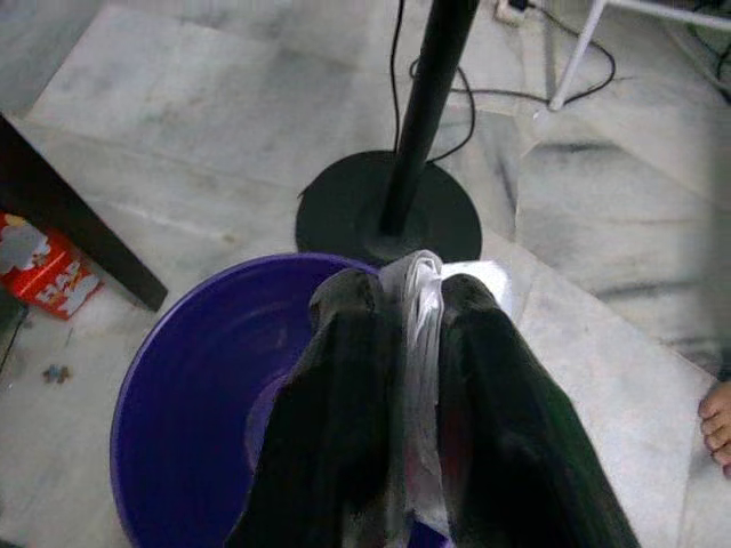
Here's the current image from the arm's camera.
How far from pixel 527,313 is pixel 458,120 in m? Tell me briefly. Answer: Around 0.370 m.
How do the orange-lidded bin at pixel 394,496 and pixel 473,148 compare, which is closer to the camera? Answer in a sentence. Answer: I'd need a view that shows the orange-lidded bin, and this one doesn't.
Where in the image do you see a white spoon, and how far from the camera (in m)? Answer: I can't see the white spoon here.
Say the depth of pixel 282,249. Answer in m. Tell me briefly. Answer: 0.717 m or so.
Please report the distance between the lens and the purple bin at pixel 206,388. Answer in m. Tell me briefly. Answer: About 0.447 m from the camera.
